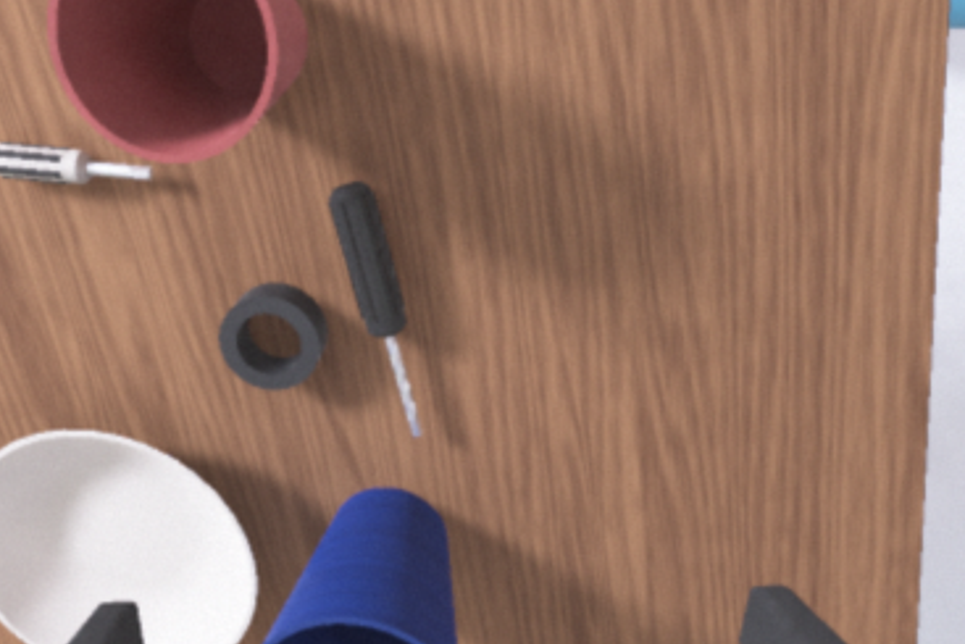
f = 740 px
The remaining forward travel before the fingers are even with the bowl at (106,542) is 0.241 m.
Distance from the claw tips to the screwdriver at (56,164) is estimated at 0.288 m.
The arm's lateral step to align the jaws with the roll of tape at (261,361) is 0.074 m left.
